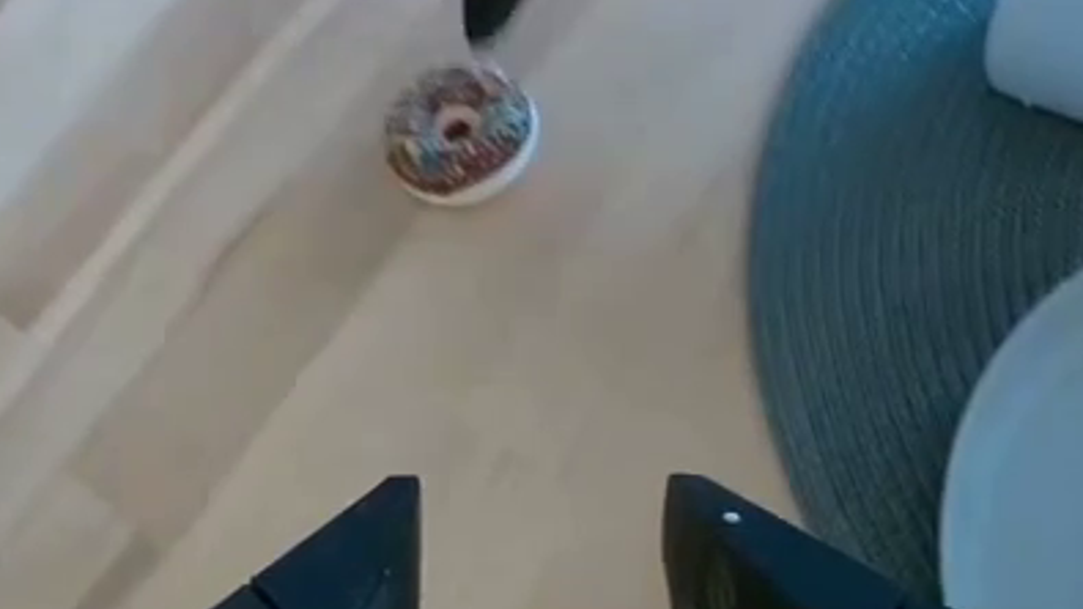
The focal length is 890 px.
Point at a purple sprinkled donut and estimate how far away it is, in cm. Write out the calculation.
Location: (461, 122)
Edge pixels: (387, 135), (536, 135)
Apparent span = 536 - 387 = 149 px
Physical span: about 4.8 cm
Depth = focal length * physical span / apparent span = 890 * 4.8 / 149 = 28.7 cm
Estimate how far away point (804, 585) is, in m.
0.08
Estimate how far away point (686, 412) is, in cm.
24.3
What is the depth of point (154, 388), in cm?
27.4
